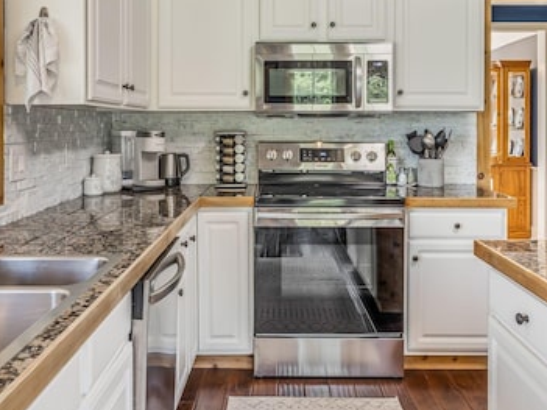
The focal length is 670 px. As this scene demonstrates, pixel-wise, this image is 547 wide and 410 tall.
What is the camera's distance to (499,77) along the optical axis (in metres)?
7.60

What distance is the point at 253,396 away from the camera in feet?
10.4

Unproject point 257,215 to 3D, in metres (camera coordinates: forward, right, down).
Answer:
(3.34, -0.08, 0.05)

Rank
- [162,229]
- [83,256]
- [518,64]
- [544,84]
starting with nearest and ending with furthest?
1. [83,256]
2. [162,229]
3. [544,84]
4. [518,64]

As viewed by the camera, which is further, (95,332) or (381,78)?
(381,78)

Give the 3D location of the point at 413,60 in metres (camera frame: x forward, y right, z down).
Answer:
(3.66, 0.78, -0.80)

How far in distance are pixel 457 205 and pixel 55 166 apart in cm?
195

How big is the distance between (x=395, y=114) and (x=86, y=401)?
2979mm

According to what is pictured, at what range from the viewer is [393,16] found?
3644 millimetres

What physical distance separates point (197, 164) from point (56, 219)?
1.55 m

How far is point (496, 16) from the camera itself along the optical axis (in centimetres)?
563

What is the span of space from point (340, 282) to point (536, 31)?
11.8 feet

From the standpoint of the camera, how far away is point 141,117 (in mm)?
4048

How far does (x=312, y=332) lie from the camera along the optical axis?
11.1ft

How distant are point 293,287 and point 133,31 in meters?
1.47

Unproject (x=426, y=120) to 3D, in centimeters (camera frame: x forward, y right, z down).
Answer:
(400, 92, -51)

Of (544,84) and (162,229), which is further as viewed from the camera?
(544,84)

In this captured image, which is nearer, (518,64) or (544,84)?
(544,84)

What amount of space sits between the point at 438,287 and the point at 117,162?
5.94 feet

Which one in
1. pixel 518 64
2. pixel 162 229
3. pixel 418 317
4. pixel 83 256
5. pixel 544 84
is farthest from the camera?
pixel 518 64

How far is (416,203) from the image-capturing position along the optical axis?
3.34 metres

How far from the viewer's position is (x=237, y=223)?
3409mm

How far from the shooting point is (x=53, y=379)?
112 cm
